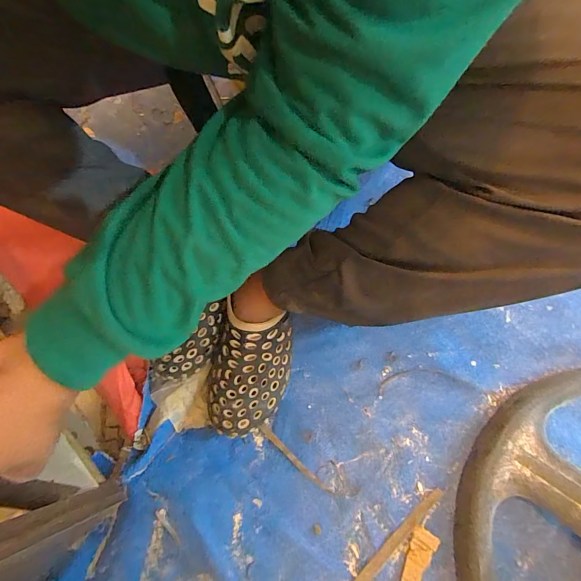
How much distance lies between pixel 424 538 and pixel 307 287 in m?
0.343

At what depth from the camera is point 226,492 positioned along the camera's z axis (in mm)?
452

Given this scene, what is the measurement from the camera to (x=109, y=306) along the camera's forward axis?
221 mm

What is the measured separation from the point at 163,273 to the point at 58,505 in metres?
0.253

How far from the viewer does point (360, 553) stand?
1.424 feet

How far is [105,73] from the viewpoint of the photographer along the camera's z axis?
0.364m

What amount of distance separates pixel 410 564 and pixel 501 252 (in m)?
0.393

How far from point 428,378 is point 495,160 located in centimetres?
34.8

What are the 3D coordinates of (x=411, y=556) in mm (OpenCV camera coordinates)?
(146, 321, 425)

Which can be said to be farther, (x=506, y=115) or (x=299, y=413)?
(x=299, y=413)

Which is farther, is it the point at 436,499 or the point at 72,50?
the point at 436,499

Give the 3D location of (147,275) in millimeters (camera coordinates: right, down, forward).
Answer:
(-91, -10, 223)

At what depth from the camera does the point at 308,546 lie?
17.22 inches

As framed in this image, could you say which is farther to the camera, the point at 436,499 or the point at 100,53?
the point at 436,499

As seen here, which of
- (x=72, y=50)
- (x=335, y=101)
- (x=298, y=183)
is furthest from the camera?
(x=72, y=50)

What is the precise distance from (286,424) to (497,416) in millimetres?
285

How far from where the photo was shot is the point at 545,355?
0.494 m

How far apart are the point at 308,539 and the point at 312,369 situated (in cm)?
20.8

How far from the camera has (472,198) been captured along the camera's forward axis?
24.8 cm

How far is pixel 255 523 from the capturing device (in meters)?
0.444

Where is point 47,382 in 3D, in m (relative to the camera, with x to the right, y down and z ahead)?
(-0.162, 0.061, 0.234)

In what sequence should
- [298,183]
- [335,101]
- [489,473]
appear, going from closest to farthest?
[335,101] < [298,183] < [489,473]

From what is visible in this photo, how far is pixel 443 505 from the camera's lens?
446mm
